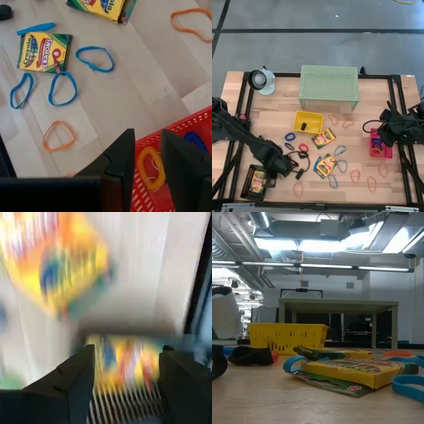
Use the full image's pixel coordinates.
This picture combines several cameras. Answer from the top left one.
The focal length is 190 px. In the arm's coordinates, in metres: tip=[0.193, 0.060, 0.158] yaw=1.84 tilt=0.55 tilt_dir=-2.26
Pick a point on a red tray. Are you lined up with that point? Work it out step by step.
Red tray: at (205, 140)
Spot straight below the gripper: (180, 127)
Error right in the image ≈ 0.034 m
Error up in the image ≈ -0.018 m
Image right, in the arm's axes = (cos(yaw), sin(yaw)) = (cos(1.84), sin(1.84)) = (-0.266, 0.964)
Image up, in the arm's axes = (-sin(yaw), cos(yaw)) = (-0.964, -0.266)
Move = error right * image right + error up * image up = 0.034 * (-0.266, 0.964) + (-0.018) * (-0.964, -0.266) = (0.008, 0.038) m
New position = tip + move = (0.193, 0.060) + (0.008, 0.038) = (0.201, 0.098) m
Distance to move = sqrt(0.008^2 + 0.038^2) = 0.039 m
Lined up (within 0.02 m)? 0.039 >= 0.02, so no
